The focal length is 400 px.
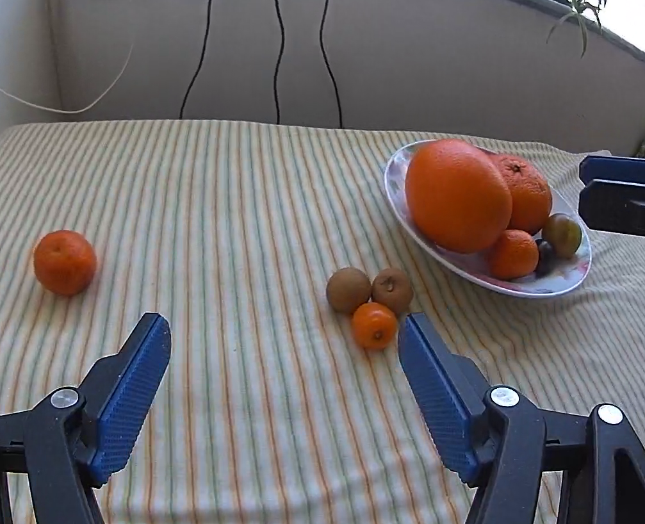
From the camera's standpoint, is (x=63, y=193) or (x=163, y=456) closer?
(x=163, y=456)

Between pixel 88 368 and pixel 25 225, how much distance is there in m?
0.134

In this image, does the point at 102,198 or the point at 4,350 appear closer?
the point at 4,350

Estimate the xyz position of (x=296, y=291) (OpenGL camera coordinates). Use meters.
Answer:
(-0.015, -0.017, -0.234)

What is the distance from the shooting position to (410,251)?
0.904 ft

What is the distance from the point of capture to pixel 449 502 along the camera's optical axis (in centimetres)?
15.5

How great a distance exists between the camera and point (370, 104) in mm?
545

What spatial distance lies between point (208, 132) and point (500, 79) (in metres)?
0.480

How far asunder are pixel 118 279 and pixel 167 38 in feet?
1.157

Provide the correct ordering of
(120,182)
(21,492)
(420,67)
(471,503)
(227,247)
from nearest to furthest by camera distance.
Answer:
(21,492) → (471,503) → (227,247) → (120,182) → (420,67)

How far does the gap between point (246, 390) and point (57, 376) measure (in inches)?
3.82

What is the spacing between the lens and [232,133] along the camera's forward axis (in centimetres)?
33.8

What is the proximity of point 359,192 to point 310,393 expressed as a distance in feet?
0.580

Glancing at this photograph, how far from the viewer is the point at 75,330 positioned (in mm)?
182

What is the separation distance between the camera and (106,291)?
0.205 meters

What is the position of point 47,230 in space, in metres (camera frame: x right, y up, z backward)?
(-0.190, 0.016, -0.224)

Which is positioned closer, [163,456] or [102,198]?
[163,456]

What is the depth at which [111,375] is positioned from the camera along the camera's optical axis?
8.2 centimetres

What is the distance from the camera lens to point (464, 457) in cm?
7.0

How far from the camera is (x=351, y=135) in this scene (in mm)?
375

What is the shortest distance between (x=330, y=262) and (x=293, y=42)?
338mm

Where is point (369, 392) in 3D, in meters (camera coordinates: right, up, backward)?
(0.025, -0.067, -0.193)

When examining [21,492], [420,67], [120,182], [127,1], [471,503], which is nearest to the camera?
[21,492]
